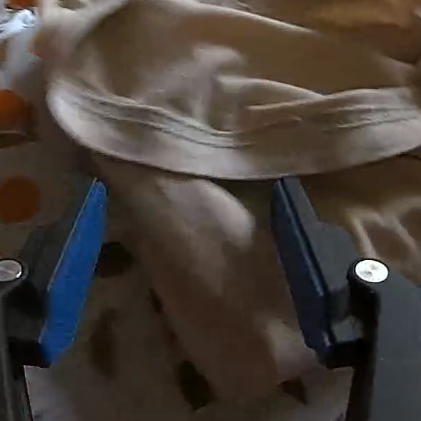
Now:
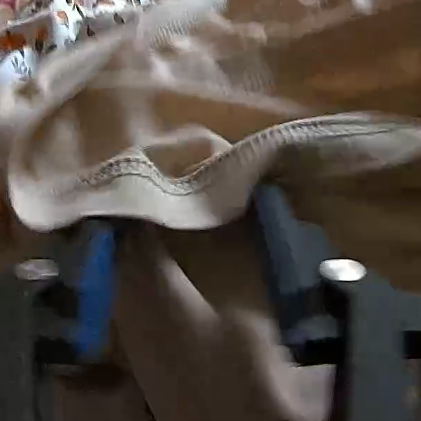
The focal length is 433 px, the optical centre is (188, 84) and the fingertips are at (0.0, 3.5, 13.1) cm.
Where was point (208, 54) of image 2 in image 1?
out of view
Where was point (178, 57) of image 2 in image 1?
out of view
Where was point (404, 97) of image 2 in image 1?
[395, 38]
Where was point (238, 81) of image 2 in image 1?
[251, 6]
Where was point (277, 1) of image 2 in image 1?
out of view
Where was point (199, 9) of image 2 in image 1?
out of view
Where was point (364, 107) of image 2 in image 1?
[360, 40]
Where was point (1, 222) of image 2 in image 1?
[27, 125]
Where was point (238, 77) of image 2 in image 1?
[251, 4]
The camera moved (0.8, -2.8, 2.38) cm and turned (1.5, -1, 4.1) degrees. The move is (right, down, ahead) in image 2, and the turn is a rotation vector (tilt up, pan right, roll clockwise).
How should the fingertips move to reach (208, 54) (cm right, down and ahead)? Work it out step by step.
In image 1: out of view, so can't triangulate
Estimated depth: about 14.6 cm
Right of the camera = (x - centre x) * depth / focal length = (208 - 188) * 14.6 / 433 = 0.7 cm
Down from the camera = (y - centre y) * depth / focal length = (54 - 84) * 14.6 / 433 = -1.0 cm
Offset = (right, down, depth) - fingertips = (0.7, -1.0, 14.6) - (0.0, 3.5, 13.1) = (0.7, -4.5, 1.5) cm
If I closed now, would that point be between the fingertips? no
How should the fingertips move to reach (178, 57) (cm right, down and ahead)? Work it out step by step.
In image 1: out of view, so can't triangulate
Estimated depth: about 14.3 cm
Right of the camera = (x - centre x) * depth / focal length = (178 - 188) * 14.3 / 433 = -0.3 cm
Down from the camera = (y - centre y) * depth / focal length = (57 - 84) * 14.3 / 433 = -0.9 cm
Offset = (right, down, depth) - fingertips = (-0.3, -0.9, 14.3) - (0.0, 3.5, 13.1) = (-0.3, -4.4, 1.2) cm
If I closed now, would that point be between the fingertips? no
